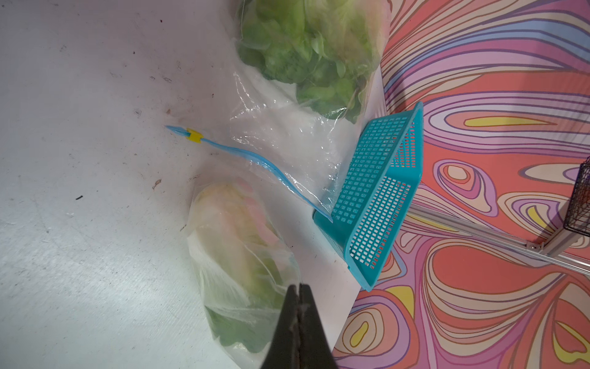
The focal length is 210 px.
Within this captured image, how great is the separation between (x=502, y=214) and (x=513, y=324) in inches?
11.87

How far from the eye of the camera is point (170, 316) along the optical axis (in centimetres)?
24.7

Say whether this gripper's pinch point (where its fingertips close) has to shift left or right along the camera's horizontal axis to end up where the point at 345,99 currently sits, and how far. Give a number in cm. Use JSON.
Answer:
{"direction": "right", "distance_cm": 6.3}

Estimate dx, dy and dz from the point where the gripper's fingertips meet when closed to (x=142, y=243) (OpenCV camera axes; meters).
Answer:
(-0.154, 0.008, 0.112)

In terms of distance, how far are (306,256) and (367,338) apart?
520mm

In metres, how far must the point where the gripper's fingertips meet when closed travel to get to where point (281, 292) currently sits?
0.056

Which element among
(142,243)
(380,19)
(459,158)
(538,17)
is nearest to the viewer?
(142,243)

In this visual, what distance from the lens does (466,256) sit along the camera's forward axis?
0.743 metres

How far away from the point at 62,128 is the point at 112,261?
0.114 meters

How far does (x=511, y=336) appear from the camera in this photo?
1.942 feet

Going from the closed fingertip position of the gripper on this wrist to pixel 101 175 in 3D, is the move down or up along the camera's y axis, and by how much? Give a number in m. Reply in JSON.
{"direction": "up", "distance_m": 0.055}

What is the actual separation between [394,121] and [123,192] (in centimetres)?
46.2

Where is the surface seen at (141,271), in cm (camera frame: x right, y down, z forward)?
(-15.9, 8.7, 21.3)

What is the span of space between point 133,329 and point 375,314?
30.45 inches

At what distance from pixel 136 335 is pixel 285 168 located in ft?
0.843

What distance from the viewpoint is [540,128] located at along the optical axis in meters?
0.438

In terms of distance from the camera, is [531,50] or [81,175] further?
[531,50]

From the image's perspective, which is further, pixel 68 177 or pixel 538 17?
pixel 538 17

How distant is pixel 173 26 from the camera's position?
0.603 ft

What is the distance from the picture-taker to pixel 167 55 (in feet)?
0.607

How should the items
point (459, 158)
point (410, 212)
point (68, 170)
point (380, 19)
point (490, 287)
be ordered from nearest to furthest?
1. point (68, 170)
2. point (380, 19)
3. point (459, 158)
4. point (490, 287)
5. point (410, 212)

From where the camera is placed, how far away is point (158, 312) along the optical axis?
236mm

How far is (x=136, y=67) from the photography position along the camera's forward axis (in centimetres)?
17.2

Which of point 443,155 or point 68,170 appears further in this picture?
point 443,155

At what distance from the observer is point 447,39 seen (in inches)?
16.13

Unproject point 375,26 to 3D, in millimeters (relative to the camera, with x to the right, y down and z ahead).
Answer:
(101, -183, 260)

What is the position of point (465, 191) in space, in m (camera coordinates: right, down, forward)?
(0.558, 0.031, 0.680)
